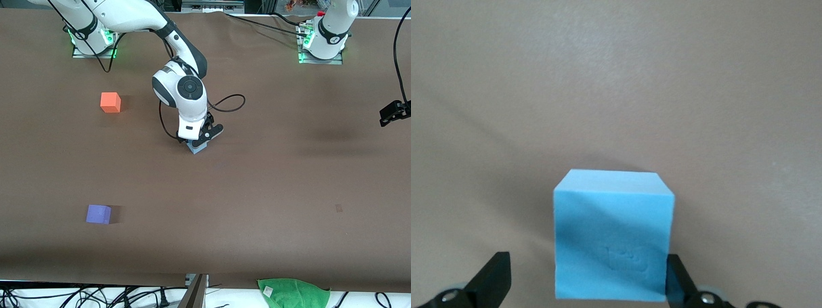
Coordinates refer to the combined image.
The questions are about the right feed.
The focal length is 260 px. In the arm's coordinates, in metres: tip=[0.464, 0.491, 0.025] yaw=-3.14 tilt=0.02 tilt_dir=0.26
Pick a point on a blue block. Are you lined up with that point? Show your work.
Blue block: pixel (612, 233)
Going straight down, the gripper lands at: (589, 259)
Gap right in the picture ≈ 0.014 m
Gap up in the picture ≈ 0.028 m
Picture right, in the arm's axes = (cos(yaw), sin(yaw)) = (cos(-3.14), sin(-3.14)) = (-1.000, -0.002)
Picture up, in the arm's axes = (-sin(yaw), cos(yaw)) = (0.002, -1.000)
Move = gap right * picture right + gap up * picture up = 0.014 * (-1.000, -0.002) + 0.028 * (0.002, -1.000) = (-0.014, -0.028) m
New position = tip + move = (0.464, 0.491) + (-0.014, -0.028) = (0.450, 0.463) m
Length of the move = sqrt((-0.014)^2 + (-0.028)^2) = 0.031 m
Lined up (within 0.02 m)? 0.031 >= 0.02, so no
